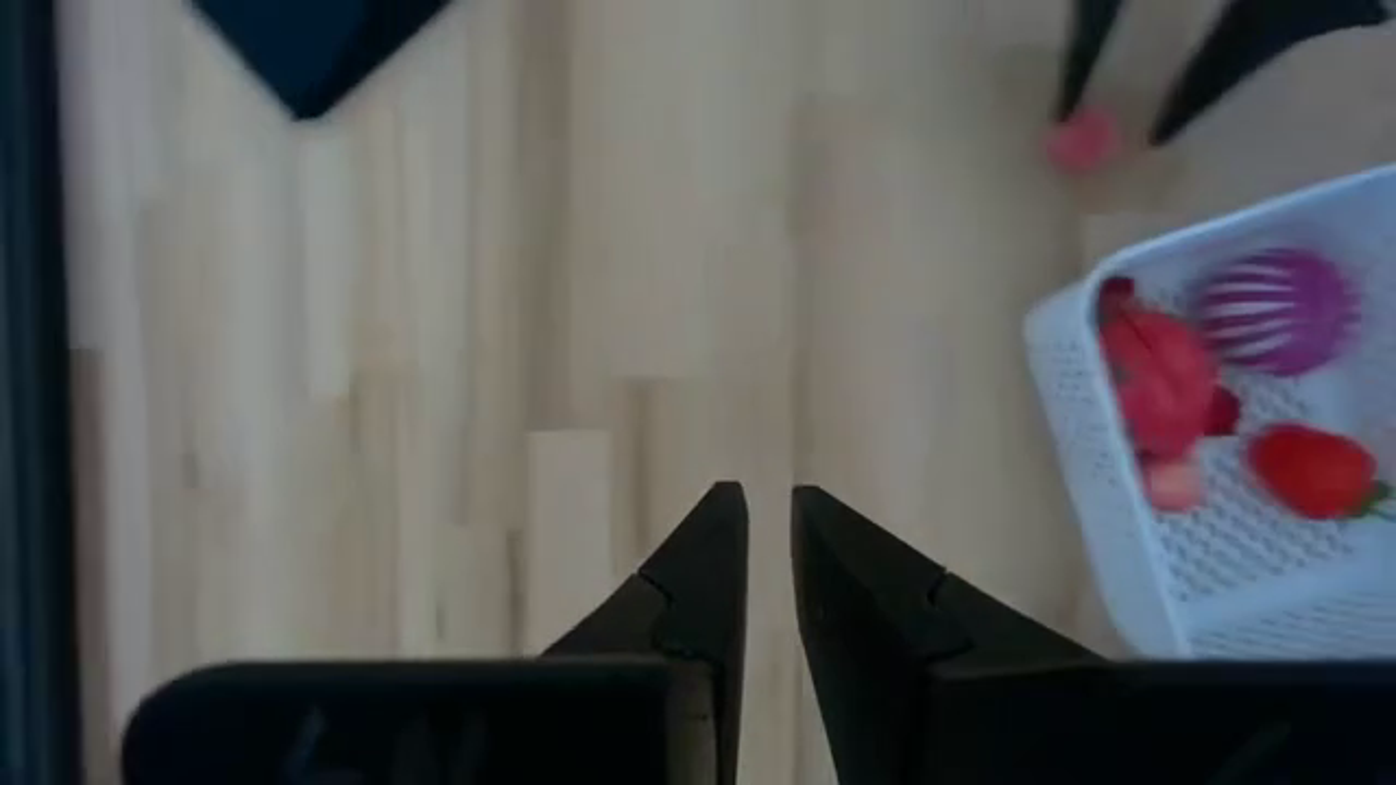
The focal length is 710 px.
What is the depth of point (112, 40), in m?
0.370
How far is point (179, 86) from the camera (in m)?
0.368
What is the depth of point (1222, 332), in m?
0.312
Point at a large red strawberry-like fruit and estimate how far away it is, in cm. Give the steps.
Position in the image: (1161, 363)
Edges: (1144, 307), (1186, 452)
Size in the image = sqrt((1186 - 1144)^2 + (452 - 307)^2) = 151 px
Real size: about 6.6 cm
Depth = focal length * real size / size in the image = 710 * 6.6 / 151 = 31.0 cm
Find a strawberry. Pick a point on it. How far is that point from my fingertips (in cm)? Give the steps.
Where the fingertips would meet: at (768, 522), depth: about 11.0 cm
Strawberry: at (1316, 469), depth: about 30.8 cm
Ahead = object depth - fingertip depth = 30.8 - 11.0 = 19.8 cm
Right of the fingertips: about 26.0 cm
Down from the fingertips: about 1.2 cm
Distance = sqrt(ahead^2 + right^2 + down^2) = sqrt(19.8^2 + 26.0^2 + 1.2^2) = 32.7 cm
